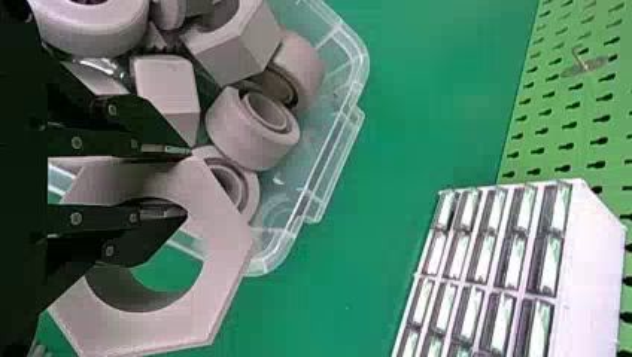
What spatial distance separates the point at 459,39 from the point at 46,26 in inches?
27.63

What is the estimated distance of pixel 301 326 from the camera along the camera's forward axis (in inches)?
17.22

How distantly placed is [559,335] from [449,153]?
356 mm

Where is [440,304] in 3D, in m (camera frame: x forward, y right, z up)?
(0.476, 0.183, -0.183)

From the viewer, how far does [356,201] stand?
1.669ft

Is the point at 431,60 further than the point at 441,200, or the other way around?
the point at 431,60

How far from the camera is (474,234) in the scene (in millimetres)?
491

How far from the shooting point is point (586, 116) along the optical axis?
60.7 centimetres

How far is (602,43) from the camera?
659 mm

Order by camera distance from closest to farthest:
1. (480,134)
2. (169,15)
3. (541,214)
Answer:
(169,15) → (541,214) → (480,134)

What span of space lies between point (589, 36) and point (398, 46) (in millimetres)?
460

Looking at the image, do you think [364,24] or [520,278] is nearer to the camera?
[520,278]

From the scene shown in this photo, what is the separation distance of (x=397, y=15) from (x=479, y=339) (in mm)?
552

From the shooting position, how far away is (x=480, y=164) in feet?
2.214

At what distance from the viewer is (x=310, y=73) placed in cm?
36.7

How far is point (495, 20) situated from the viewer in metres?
0.763

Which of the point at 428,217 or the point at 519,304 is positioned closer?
the point at 519,304

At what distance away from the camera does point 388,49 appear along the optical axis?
0.579 m

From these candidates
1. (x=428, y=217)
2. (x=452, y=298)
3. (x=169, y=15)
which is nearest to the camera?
(x=169, y=15)

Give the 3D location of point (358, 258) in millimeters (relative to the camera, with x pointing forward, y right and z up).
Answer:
(497, 63, -119)

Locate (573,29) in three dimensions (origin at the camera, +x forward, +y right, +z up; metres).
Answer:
(0.739, 0.594, 0.355)

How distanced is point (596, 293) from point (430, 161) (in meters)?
0.303

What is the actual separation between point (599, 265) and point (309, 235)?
1.271 feet
